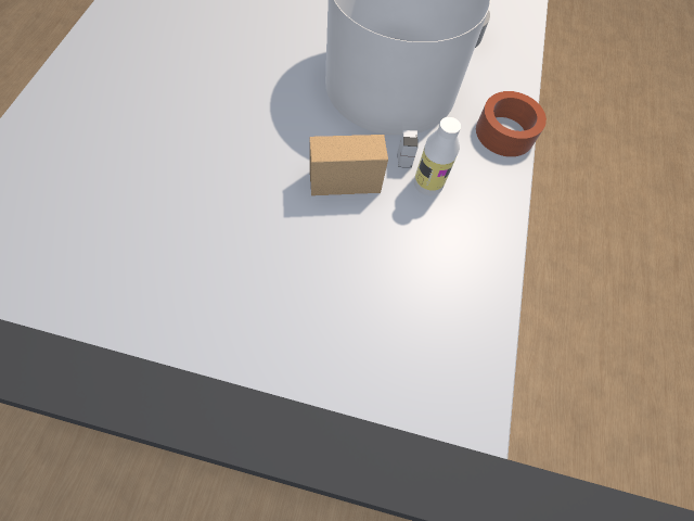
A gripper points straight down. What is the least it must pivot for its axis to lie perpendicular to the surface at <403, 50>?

90 deg.

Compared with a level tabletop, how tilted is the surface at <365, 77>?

90 deg.

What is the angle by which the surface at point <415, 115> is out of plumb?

0 deg.

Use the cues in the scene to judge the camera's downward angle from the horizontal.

63 deg.

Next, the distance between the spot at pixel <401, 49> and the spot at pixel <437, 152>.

0.15m.

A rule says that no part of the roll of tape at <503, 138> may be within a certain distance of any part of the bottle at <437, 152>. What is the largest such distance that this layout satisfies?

0.11m.

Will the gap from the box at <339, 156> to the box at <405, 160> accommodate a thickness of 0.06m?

No.

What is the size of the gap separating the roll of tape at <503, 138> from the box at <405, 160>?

0.13m.

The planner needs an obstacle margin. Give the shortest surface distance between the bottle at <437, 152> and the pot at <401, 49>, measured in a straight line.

0.08m.

